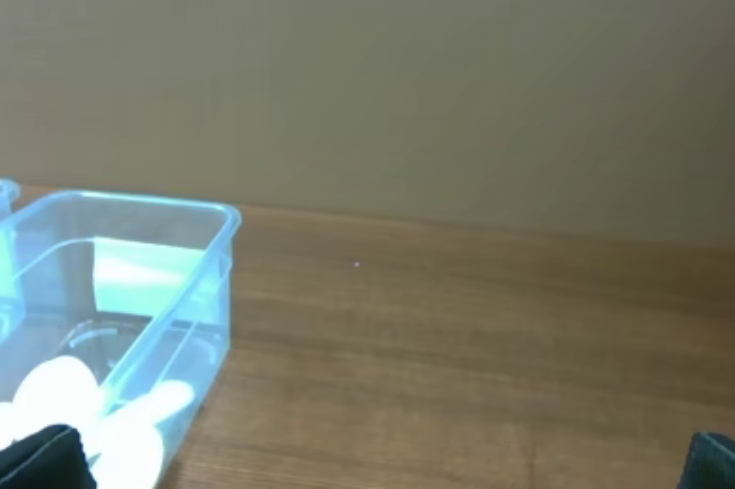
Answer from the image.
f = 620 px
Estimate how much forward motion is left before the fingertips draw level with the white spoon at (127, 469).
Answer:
15.5 cm
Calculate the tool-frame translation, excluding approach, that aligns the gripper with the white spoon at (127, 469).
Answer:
12.9 cm left and 16.2 cm down
